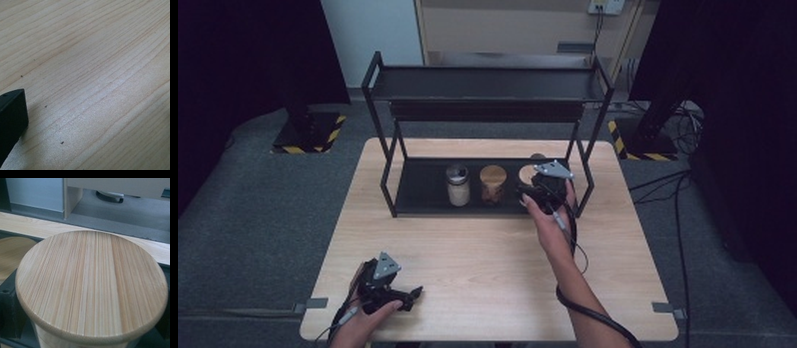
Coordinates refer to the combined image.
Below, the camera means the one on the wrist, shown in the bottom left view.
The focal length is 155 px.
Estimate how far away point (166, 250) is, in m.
0.32
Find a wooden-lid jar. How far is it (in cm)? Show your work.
Location: (91, 287)
Opposite edges: (16, 289), (167, 289)
Apparent span = 167 - 16 = 151 px
Actual span ~ 6.5 cm
Distance = focal length * actual span / apparent span = 155 * 6.5 / 151 = 6.7 cm
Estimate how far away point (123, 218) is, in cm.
164.2
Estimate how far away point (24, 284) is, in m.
0.07
